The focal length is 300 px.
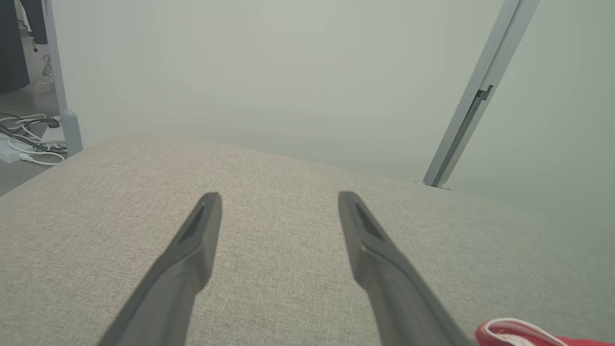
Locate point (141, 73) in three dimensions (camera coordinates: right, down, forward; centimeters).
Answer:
(-39.5, -23.6, 66.4)

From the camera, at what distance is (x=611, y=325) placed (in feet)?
0.931

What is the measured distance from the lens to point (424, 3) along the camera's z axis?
59.1 centimetres

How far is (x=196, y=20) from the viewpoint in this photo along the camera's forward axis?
0.603 meters

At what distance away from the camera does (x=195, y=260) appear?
7.4 centimetres

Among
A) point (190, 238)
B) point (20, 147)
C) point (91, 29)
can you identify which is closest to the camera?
point (190, 238)

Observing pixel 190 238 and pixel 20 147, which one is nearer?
pixel 190 238

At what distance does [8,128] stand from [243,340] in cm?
161.7

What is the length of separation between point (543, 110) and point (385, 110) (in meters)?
0.359

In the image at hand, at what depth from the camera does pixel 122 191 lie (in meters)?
0.315

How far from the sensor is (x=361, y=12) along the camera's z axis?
23.58 inches

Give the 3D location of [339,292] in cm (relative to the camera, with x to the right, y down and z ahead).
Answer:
(2.6, 9.8, 25.1)

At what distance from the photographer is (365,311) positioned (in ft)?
0.786

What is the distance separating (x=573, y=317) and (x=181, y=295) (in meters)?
0.360

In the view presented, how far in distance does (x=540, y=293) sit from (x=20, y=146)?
1577 millimetres

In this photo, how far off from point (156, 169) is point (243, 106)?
0.373m

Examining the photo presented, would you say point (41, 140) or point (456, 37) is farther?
point (41, 140)

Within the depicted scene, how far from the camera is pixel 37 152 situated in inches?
42.05

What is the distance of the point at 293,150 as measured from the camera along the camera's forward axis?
2.489 ft

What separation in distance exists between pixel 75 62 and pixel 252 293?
75.2 cm

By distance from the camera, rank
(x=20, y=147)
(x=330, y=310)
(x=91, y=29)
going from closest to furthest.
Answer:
(x=330, y=310), (x=91, y=29), (x=20, y=147)

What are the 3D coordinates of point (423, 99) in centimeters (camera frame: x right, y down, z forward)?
(26.2, -16.7, 69.0)

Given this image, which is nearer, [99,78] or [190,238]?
[190,238]
